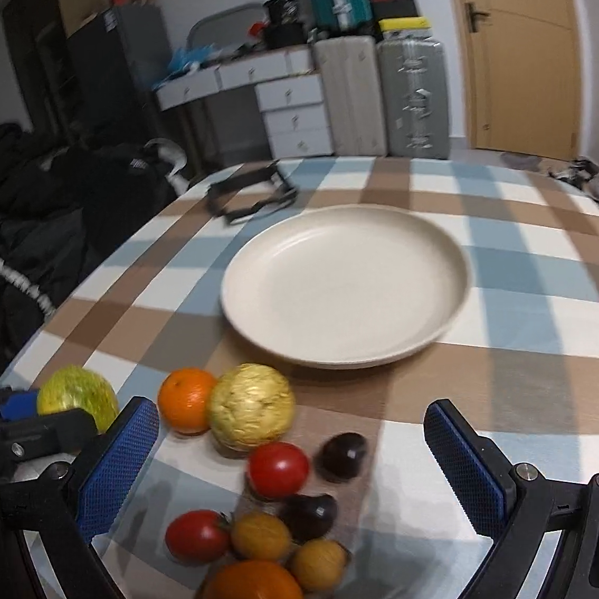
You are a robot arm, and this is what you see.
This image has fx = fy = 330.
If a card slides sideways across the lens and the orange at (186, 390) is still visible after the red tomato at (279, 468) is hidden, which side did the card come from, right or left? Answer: right
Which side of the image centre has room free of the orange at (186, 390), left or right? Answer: right
